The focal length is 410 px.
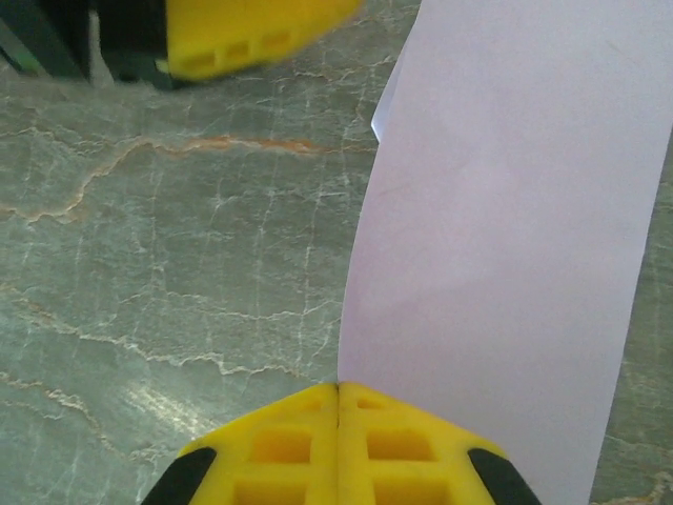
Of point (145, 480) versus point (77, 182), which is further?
point (77, 182)

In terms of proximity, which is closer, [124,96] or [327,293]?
[327,293]

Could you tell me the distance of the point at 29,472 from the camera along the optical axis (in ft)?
0.475

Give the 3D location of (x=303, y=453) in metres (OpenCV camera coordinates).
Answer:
(-0.007, 0.036, 0.073)

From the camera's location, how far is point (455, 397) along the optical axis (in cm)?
12.7

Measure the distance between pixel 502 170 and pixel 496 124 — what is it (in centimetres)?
1.7

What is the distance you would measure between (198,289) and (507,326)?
0.108 m

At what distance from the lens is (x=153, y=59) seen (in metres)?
0.105

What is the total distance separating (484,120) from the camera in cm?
14.4

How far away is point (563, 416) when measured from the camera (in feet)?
0.403

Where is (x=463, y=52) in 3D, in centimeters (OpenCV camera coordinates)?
(4.6, -7.4, 15.4)

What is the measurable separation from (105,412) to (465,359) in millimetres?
127

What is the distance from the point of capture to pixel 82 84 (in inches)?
7.15

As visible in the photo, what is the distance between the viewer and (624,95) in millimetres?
138

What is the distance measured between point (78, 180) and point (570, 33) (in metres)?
0.200

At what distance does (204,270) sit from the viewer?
0.153 m

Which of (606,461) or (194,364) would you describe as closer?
(606,461)

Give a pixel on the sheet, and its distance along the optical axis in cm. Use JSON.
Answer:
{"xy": [505, 242], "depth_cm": 13.4}
